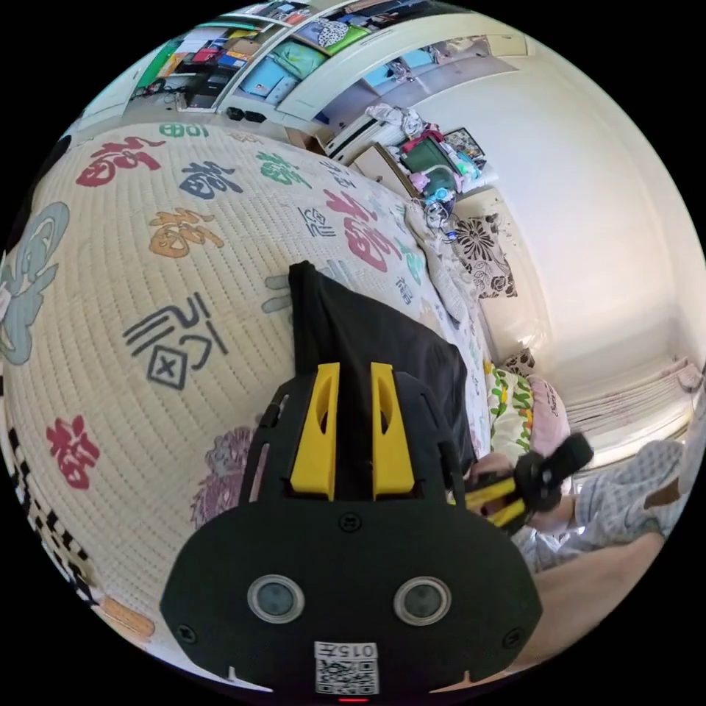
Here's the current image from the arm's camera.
[request] Depth check: is point <211, 388> in front of point <468, 230> from the camera's point of view?
[reply] Yep.
[request] Could you work out the distance between point <286, 298> and point <490, 229> in m?
[reply] 1.454 m.
[request] Is point <490, 229> nearer to the point the photo was taken from than point <261, 338>?
[reply] Nope.
[request] Need depth of point <196, 488> from the camera. Measure in m.
[reply] 0.088 m.
[request] Straight-line distance, point <218, 276> to point <211, 388> in m?
[reply] 0.085 m.
